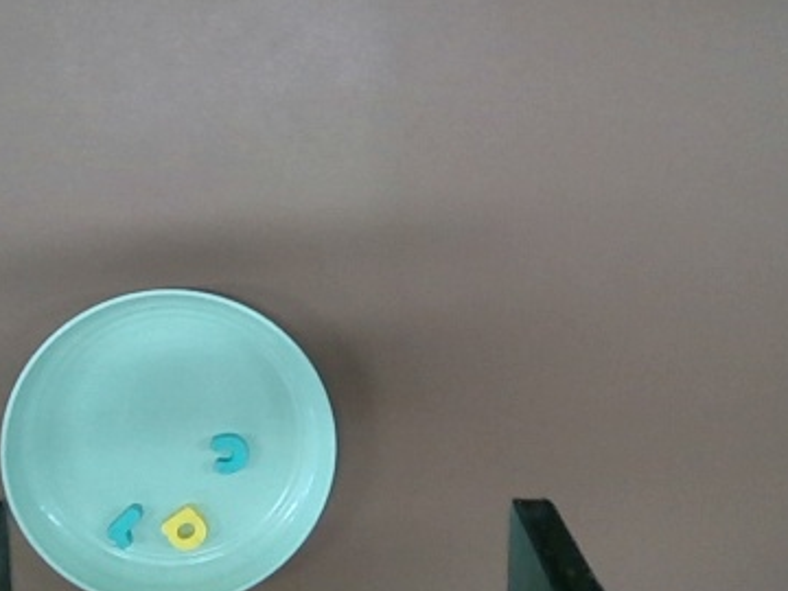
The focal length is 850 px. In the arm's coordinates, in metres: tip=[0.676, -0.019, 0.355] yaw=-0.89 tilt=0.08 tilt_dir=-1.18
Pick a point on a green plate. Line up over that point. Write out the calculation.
Green plate: at (117, 408)
Going straight down, the gripper lands at: (253, 233)
Error right in the image ≈ -0.086 m
Error up in the image ≈ -0.105 m
Image right, in the arm's axes = (cos(yaw), sin(yaw)) = (cos(-0.89), sin(-0.89)) = (0.629, -0.777)
Image up, in the arm's axes = (-sin(yaw), cos(yaw)) = (0.777, 0.629)
Move = error right · image right + error up · image up = -0.086 · (0.629, -0.777) + (-0.105) · (0.777, 0.629) = (-0.136, 0.001) m
New position = tip + move = (0.676, -0.019) + (-0.136, 0.001) = (0.540, -0.018) m
Distance to move = √((-0.136)² + 0.001²) = 0.136 m
Lined up to begin with (within 0.02 m)? 0.136 ≥ 0.02, so no
